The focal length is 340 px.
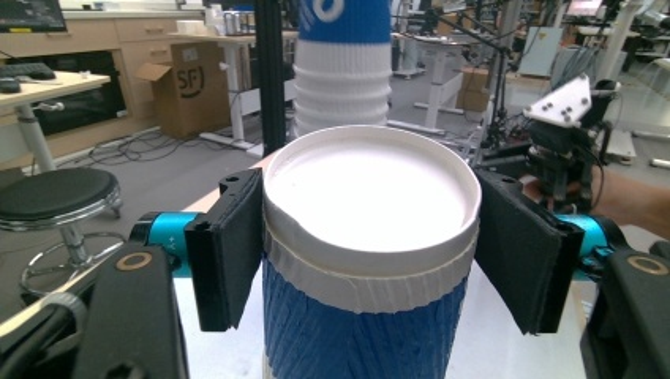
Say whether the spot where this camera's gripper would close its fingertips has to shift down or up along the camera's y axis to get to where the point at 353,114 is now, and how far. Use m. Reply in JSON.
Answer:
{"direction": "up", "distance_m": 0.061}

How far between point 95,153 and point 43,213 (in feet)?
5.19

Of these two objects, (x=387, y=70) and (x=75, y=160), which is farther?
(x=75, y=160)

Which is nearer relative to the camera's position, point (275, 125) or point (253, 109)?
point (275, 125)

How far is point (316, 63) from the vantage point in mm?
243

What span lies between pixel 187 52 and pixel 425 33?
1590mm

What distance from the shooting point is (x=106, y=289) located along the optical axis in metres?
0.06

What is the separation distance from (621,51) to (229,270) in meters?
3.45

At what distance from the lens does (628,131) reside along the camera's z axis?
2.90m

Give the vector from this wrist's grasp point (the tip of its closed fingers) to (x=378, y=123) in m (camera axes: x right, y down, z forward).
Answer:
(0.024, -0.057, 0.157)

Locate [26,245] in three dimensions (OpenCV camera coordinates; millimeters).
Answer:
(-1308, 247, 1441)

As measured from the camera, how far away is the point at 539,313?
74mm

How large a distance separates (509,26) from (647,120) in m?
2.59

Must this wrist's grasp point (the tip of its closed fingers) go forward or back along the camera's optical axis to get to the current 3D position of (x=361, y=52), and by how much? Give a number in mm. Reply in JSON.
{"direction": "forward", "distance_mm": 124}

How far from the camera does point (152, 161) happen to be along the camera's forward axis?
2.15 metres

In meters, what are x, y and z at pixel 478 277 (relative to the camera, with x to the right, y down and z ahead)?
(0.182, 0.113, 0.431)

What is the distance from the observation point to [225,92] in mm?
2611

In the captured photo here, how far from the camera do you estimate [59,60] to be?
6.720 feet

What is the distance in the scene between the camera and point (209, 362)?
1.047 ft

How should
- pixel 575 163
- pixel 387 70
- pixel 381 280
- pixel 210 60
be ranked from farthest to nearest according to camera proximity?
pixel 210 60, pixel 575 163, pixel 387 70, pixel 381 280

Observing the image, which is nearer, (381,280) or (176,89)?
(381,280)

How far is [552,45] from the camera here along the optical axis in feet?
14.38

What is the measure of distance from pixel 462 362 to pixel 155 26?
295.2 cm

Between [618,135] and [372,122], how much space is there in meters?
3.43

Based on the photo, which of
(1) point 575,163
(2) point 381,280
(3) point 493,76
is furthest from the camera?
(3) point 493,76

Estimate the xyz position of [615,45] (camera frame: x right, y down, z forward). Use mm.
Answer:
(2054, -1042, 2478)

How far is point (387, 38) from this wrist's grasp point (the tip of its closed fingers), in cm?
18.0
